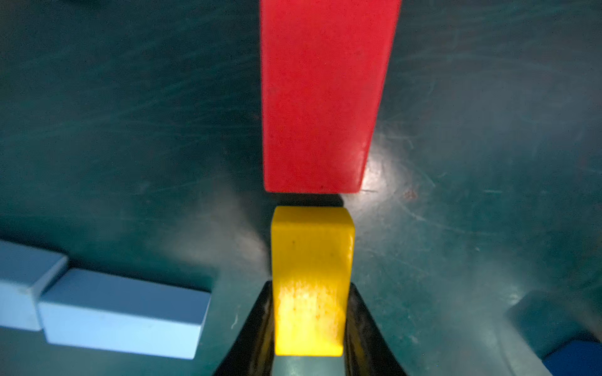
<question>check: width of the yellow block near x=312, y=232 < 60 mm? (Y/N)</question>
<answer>Y</answer>
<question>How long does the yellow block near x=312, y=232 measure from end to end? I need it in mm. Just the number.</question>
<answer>56</answer>
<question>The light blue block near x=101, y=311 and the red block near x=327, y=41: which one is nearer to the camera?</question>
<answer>red block</answer>
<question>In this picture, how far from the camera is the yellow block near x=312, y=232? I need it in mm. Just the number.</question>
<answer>71</answer>
